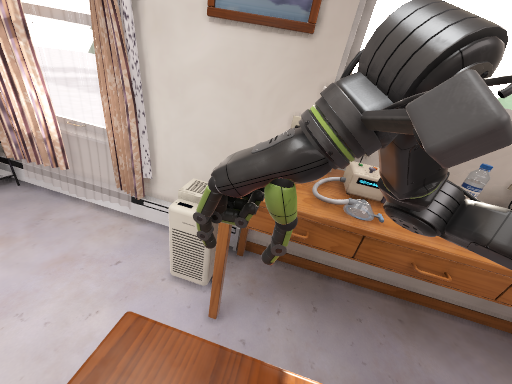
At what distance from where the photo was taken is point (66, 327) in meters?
0.98

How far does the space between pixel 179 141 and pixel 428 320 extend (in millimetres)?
1864

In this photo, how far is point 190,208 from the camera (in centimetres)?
106.2

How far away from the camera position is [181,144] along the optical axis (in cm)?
133.8

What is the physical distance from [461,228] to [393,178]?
145mm

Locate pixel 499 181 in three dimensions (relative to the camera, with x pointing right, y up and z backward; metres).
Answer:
(1.135, 0.049, -1.022)

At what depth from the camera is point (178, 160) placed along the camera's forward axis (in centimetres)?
139.4

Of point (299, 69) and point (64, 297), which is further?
point (64, 297)

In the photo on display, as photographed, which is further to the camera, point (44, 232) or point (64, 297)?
point (44, 232)

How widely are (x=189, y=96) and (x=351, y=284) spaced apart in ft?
5.08

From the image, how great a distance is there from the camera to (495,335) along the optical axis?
1323mm

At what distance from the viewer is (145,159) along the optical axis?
1.38 metres

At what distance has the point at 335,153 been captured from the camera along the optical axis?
0.548 ft

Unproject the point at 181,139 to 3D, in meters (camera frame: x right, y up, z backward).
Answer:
(-0.450, 0.317, -1.323)

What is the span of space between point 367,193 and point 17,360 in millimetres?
1513

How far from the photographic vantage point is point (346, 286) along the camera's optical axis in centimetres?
145.2

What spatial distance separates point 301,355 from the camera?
1043mm

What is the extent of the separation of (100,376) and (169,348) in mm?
88

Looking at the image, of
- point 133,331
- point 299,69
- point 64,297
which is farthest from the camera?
point 64,297

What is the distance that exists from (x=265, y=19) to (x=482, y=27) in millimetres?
1063

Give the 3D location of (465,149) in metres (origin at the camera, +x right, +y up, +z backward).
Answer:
(0.075, 0.015, -0.078)

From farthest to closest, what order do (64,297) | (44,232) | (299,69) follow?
(44,232) > (64,297) > (299,69)
